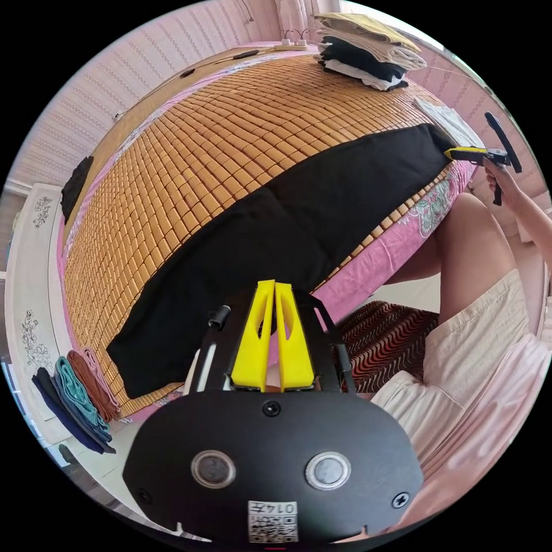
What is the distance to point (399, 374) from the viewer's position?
0.243m

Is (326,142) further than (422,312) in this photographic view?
No

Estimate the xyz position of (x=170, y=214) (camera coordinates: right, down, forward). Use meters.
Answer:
(-0.246, -0.154, 0.302)

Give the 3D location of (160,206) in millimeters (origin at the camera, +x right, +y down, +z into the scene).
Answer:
(-294, -188, 313)

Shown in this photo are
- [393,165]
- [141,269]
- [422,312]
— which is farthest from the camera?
[422,312]

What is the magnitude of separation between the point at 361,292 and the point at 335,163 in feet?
0.825

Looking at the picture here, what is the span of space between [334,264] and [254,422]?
24.0cm

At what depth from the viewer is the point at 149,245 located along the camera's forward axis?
0.305 metres

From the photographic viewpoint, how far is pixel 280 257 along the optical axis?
0.846 ft

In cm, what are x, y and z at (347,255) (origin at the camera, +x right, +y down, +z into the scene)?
(11.0, -4.2, 24.5)

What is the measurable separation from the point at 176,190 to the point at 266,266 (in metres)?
0.307

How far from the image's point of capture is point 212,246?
27.0 centimetres

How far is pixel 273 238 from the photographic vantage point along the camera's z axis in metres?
0.262

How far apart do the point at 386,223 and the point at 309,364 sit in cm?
29.1

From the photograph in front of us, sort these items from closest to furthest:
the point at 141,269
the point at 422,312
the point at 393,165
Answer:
the point at 393,165 < the point at 141,269 < the point at 422,312

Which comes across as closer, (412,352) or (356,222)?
(356,222)

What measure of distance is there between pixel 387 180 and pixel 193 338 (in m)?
0.478

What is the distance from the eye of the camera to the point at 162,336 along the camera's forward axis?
0.263 metres

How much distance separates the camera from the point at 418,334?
33.7 cm

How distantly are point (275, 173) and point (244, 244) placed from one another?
0.158 m

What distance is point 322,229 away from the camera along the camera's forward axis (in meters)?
0.251

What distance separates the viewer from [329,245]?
249 mm

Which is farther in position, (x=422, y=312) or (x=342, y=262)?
(x=422, y=312)
